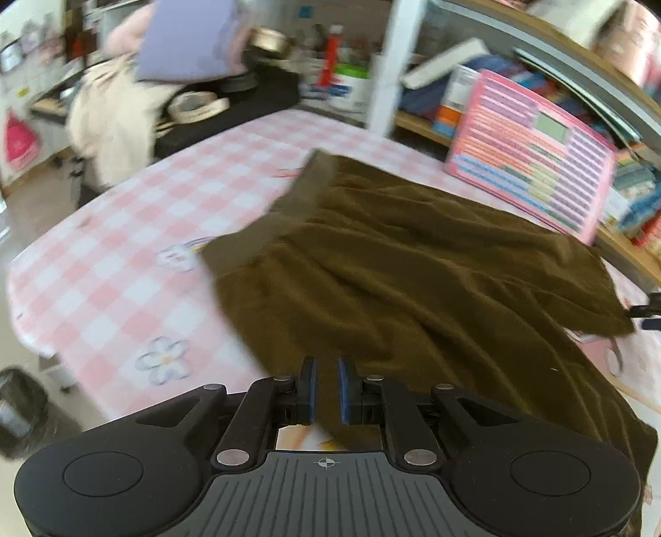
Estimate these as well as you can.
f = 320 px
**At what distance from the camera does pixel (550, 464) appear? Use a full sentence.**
The range from the camera to pixel (550, 464) is 4.7 cm.

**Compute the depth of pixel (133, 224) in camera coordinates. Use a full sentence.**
Pixel (133, 224) sits 28.4 cm from the camera.

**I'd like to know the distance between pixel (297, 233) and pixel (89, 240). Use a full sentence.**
Pixel (297, 233) and pixel (89, 240) are 21.7 cm apart.

